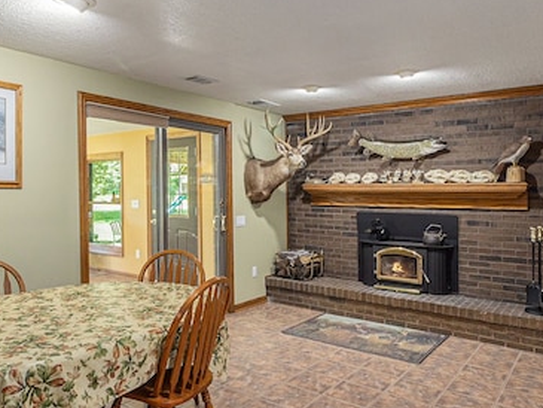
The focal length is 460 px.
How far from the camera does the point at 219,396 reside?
3103 millimetres

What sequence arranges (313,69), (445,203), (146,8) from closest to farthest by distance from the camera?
(146,8) < (313,69) < (445,203)

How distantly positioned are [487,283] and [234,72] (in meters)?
3.28

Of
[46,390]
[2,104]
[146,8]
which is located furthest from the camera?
[2,104]

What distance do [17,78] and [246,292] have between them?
10.9ft

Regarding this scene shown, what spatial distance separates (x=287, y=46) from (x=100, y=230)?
457 centimetres

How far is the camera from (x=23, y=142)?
326 centimetres

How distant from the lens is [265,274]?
580cm

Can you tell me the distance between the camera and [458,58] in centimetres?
359

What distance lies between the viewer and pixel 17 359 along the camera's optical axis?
160 centimetres

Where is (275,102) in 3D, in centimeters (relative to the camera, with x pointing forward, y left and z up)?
(523, -4, 115)

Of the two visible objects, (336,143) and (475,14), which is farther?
(336,143)

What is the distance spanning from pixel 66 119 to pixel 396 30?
249 cm

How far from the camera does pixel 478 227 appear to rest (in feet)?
16.1

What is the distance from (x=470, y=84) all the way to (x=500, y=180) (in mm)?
1031

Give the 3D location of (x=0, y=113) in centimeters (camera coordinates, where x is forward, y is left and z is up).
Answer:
(312, 189, 63)

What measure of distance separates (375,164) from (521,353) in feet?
7.93

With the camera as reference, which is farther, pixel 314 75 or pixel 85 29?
pixel 314 75

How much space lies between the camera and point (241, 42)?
123 inches

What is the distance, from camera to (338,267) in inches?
229

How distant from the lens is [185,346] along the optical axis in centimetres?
205

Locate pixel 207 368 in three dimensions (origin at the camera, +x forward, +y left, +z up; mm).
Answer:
(2311, 326, -822)

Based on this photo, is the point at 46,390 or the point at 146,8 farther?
the point at 146,8
